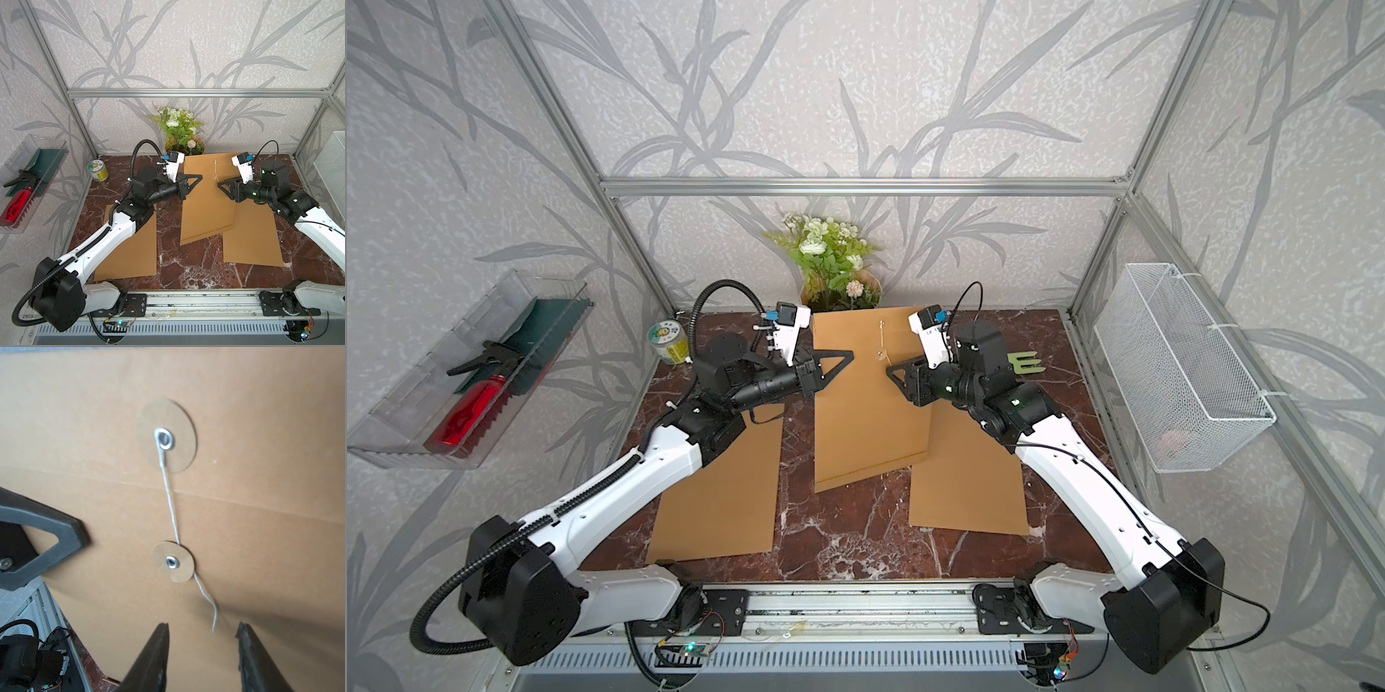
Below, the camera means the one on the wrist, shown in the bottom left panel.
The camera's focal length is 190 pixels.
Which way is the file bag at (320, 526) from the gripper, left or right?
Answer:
Confirmed: right.
